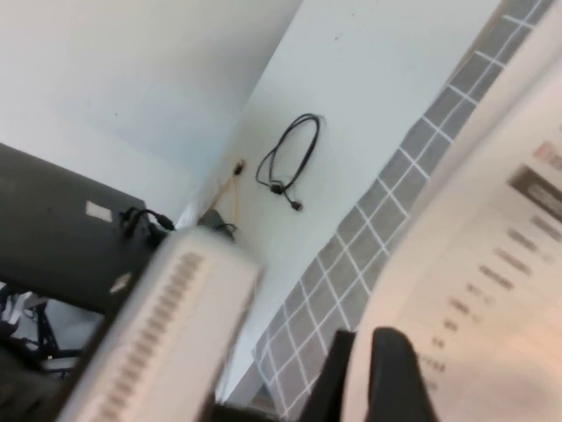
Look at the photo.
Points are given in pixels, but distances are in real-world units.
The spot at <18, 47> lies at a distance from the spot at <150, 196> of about fifty-two centimetres.
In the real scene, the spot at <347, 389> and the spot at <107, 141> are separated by one hundred forty-two centimetres, point to point.
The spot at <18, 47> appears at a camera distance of one hundred twenty-eight centimetres.
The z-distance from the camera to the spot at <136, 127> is one hundred forty-six centimetres.
